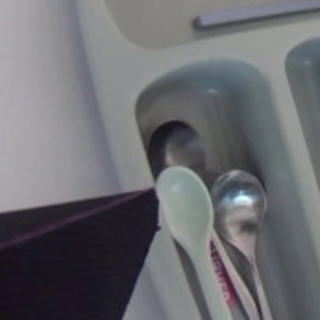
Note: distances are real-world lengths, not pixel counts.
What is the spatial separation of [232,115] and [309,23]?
2.18 inches

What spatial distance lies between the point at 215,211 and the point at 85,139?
6.6 cm

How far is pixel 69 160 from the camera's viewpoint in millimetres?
184

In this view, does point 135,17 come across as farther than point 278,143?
Yes

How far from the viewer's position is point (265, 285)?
19.8cm

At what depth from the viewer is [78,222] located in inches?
3.07

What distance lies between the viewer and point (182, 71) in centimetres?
16.5

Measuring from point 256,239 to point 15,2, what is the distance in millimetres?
158

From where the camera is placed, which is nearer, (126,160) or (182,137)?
(126,160)

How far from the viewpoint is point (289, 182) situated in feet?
0.562

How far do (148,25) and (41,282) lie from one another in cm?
15.1

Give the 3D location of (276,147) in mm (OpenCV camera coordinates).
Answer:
(49, -5, 171)

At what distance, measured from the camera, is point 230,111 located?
0.191 m

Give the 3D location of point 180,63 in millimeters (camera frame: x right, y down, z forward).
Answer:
(7, -37, 161)

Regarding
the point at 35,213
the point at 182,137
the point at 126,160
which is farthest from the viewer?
the point at 182,137

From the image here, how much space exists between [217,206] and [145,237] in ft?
0.290

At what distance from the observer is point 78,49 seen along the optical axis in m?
0.187

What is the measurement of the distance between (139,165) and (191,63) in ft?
0.147

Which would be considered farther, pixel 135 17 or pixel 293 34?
pixel 135 17

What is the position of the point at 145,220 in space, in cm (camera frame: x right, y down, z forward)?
(-0.4, 1.5, 10.6)

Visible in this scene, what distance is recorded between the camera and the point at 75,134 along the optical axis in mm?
185

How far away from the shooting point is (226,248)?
0.196 m

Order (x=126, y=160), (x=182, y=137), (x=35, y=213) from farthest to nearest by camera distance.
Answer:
(x=182, y=137), (x=126, y=160), (x=35, y=213)
